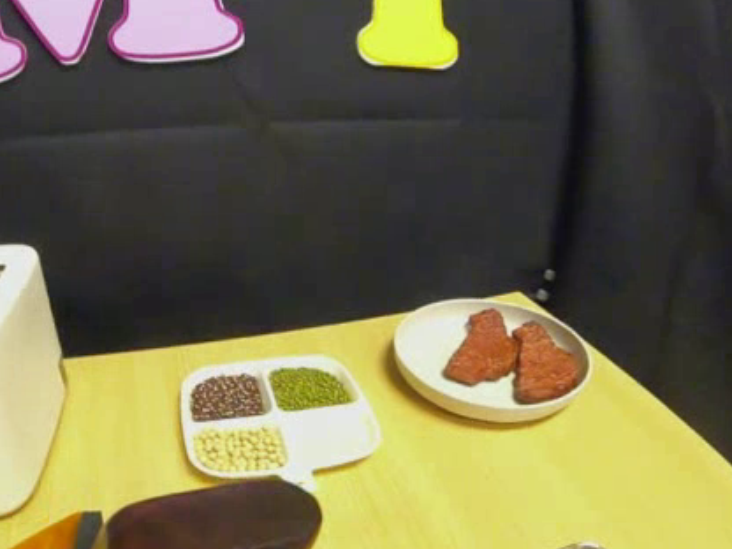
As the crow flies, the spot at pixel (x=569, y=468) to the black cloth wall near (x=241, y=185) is 0.49 meters.
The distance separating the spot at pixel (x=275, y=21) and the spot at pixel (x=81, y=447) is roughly 0.55 meters.
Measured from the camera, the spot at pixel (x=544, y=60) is 0.82 meters away.
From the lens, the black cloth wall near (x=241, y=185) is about 0.64 meters away.
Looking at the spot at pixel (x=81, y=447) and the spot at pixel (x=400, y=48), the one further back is the spot at pixel (x=400, y=48).
